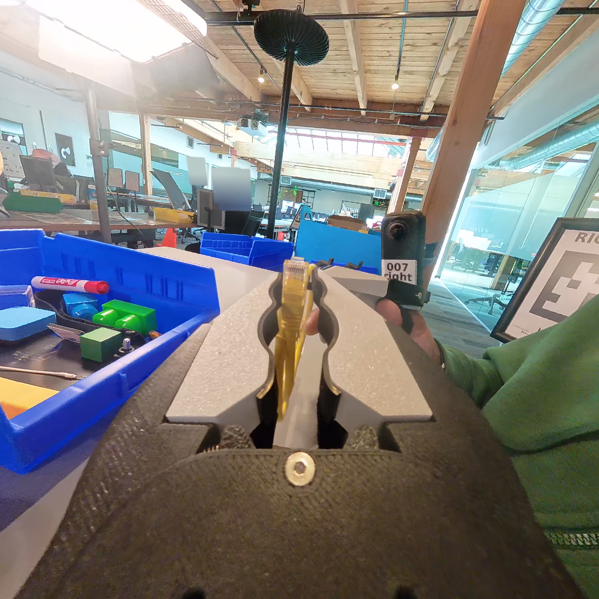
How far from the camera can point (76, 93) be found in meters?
4.751

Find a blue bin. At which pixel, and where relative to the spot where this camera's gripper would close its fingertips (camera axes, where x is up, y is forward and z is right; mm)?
[146,285], offset (2, 180, -203)

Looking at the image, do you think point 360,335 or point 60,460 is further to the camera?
point 60,460

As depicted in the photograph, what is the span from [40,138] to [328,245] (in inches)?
261.57

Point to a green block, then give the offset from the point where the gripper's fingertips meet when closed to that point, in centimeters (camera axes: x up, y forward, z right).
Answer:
(99, 343), offset (-6.2, 10.4, -20.5)

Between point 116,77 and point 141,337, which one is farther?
point 116,77

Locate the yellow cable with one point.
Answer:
(293, 311)

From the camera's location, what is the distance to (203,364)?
0.078 metres

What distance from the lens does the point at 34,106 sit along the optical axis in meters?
4.439

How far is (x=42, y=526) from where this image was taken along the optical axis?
0.459ft

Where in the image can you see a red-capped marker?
(69, 284)

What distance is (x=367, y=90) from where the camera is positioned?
478.4cm

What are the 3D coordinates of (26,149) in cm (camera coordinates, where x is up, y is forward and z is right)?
(268.7, 449.5, -487.5)

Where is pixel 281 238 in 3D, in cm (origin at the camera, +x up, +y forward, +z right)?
(112.8, 462.4, -33.0)

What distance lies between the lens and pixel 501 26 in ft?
4.107

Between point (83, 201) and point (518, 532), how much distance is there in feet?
9.745

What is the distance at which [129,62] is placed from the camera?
0.606 metres

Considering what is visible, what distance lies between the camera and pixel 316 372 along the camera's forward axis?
0.315 metres

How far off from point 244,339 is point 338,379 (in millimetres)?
35

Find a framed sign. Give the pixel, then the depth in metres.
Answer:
(557, 282), 0.555 metres

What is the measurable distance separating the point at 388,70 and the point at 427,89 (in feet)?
2.825

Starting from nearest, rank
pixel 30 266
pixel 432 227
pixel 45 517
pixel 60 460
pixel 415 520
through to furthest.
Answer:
pixel 415 520 → pixel 45 517 → pixel 60 460 → pixel 30 266 → pixel 432 227
